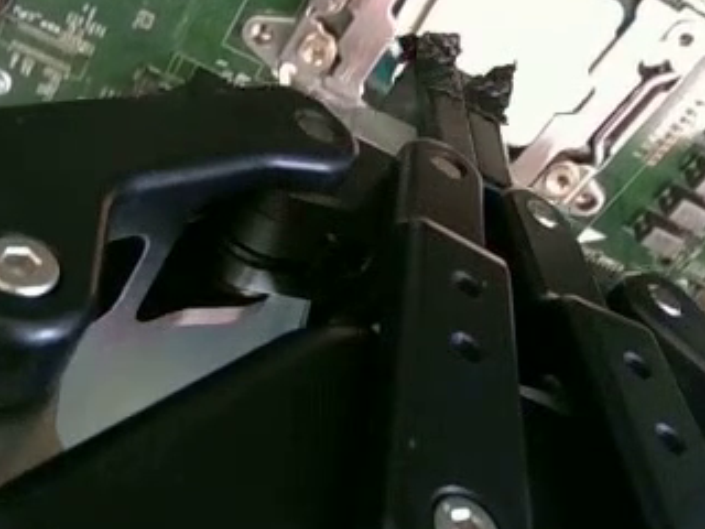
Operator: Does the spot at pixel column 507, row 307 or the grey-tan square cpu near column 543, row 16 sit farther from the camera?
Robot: the grey-tan square cpu near column 543, row 16
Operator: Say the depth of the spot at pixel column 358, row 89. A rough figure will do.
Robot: 202mm
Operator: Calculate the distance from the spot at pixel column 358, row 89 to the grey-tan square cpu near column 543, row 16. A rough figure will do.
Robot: 45mm
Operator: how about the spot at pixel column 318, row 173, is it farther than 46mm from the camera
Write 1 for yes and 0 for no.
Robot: 1
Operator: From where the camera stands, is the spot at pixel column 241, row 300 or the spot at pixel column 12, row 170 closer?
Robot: the spot at pixel column 12, row 170
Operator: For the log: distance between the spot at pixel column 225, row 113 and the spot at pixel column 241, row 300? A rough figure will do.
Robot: 24mm
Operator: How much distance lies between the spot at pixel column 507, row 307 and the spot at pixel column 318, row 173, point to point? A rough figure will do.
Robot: 32mm
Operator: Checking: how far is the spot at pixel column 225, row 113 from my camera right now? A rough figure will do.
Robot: 106mm
